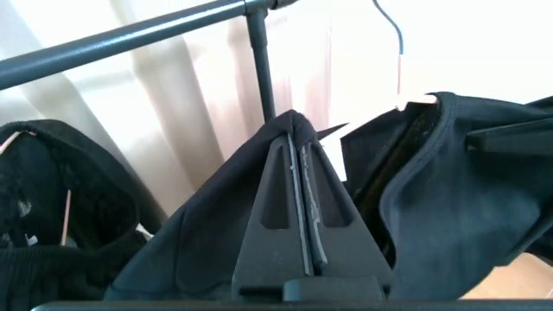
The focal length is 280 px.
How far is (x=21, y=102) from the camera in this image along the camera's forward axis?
47.2 cm

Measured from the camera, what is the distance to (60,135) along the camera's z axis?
404 millimetres

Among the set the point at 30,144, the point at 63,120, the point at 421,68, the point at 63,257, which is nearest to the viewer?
the point at 63,257

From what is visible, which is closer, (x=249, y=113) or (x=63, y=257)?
(x=63, y=257)

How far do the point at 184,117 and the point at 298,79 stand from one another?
1.050ft

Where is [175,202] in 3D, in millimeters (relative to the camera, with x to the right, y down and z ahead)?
(-265, 130, 766)

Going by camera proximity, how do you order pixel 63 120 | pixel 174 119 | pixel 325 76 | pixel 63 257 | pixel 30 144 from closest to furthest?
pixel 63 257
pixel 30 144
pixel 63 120
pixel 174 119
pixel 325 76

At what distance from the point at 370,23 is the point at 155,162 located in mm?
673

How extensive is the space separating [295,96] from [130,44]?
0.625 meters

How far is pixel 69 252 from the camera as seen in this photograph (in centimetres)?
27.6

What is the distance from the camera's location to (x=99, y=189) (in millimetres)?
415

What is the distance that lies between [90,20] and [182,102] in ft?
0.713

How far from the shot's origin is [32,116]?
0.487 m

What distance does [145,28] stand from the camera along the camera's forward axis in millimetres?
202

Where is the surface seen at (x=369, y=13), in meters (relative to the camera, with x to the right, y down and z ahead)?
(0.259, -0.380, 0.748)

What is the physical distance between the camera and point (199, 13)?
0.708 ft

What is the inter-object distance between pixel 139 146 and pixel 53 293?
15.30 inches

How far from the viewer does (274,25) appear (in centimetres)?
63.7

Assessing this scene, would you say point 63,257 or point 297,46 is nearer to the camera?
point 63,257

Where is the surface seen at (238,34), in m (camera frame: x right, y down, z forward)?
(-0.073, -0.260, 0.602)

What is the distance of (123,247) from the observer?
0.363 m

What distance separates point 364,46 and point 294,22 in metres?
0.255

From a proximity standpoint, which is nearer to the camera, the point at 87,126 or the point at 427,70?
the point at 87,126
